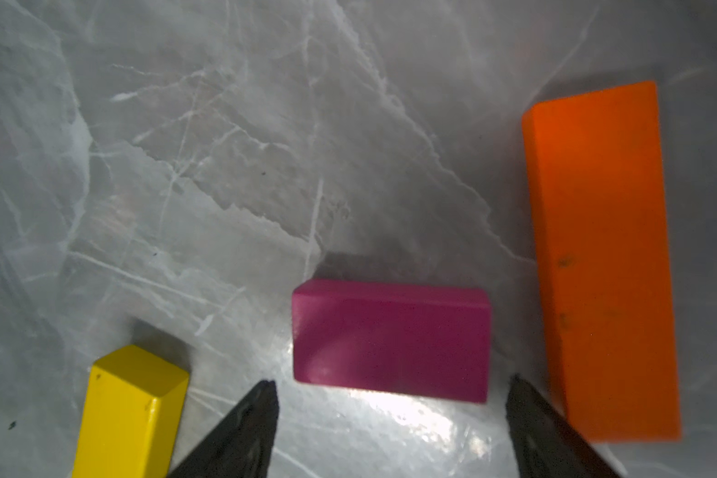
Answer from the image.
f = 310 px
**Question:** If I want the fingers aimed exactly at the magenta block at x=390, y=339, how do I shift them without going forward?
**Answer:** right 0.1 inches, then up 0.7 inches

**Question:** Say whether the orange block at x=602, y=259 is less than 2 inches from the pincer tips. Write 1 for yes and 0 for no.
**Answer:** 0

